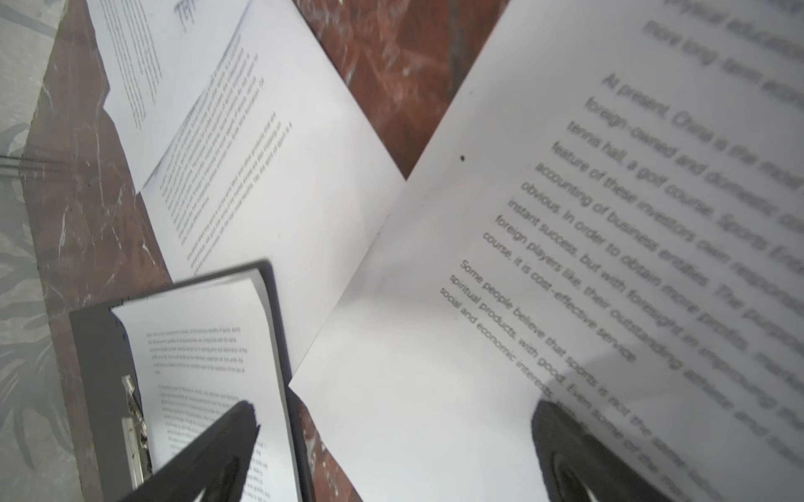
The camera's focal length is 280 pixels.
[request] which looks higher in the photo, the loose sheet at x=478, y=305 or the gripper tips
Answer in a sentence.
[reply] In the photo, the loose sheet at x=478, y=305 appears higher than the gripper tips.
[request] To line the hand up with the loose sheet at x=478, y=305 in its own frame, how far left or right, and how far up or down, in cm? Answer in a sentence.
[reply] The sideways and vertical offset from the gripper's axis to the loose sheet at x=478, y=305 is 3.3 centimeters to the right and 2.6 centimeters up.
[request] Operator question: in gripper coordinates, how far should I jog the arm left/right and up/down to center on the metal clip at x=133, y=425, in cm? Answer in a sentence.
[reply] Aligning the claw with the metal clip at x=133, y=425 in the gripper frame takes 24.2 centimeters to the left and 17.0 centimeters down.
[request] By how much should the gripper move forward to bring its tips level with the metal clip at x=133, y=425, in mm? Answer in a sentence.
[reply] To be level with the metal clip at x=133, y=425, the gripper must still advance 111 millimeters.
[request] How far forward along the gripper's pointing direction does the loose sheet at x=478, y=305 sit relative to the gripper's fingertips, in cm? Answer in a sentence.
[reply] The approach depth from the fingertips to the loose sheet at x=478, y=305 is about 2.1 centimeters.
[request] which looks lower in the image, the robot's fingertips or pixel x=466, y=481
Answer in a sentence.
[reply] Pixel x=466, y=481 is lower in the image.
